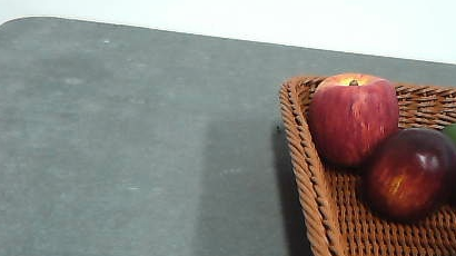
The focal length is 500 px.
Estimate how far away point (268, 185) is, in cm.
38.9
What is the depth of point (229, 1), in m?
0.672
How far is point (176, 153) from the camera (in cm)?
41.3
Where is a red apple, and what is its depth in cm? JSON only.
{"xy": [353, 114], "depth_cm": 36.4}
